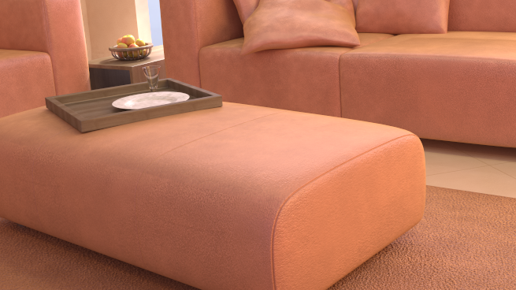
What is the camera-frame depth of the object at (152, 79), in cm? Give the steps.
Edges: (152, 64), (152, 91)
Actual size across the line of sight ≈ 9.2 cm
Size in pixels = 91 - 64 = 27 px
Focal length ≈ 700 px
Depth = focal length · actual size / size in pixels = 700 · 9.2 / 27 = 238.5 cm
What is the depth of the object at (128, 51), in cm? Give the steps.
Edges: (108, 49), (152, 47)
Actual size across the line of sight ≈ 23.9 cm
Size in pixels = √((152 - 108)² + (49 - 47)²) = 44 px
Depth = focal length · actual size / size in pixels = 700 · 23.9 / 44 = 380.2 cm
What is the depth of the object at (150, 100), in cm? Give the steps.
Edges: (112, 106), (187, 93)
Actual size across the line of sight ≈ 23.9 cm
Size in pixels = √((187 - 112)² + (106 - 93)²) = 76 px
Depth = focal length · actual size / size in pixels = 700 · 23.9 / 76 = 220.1 cm
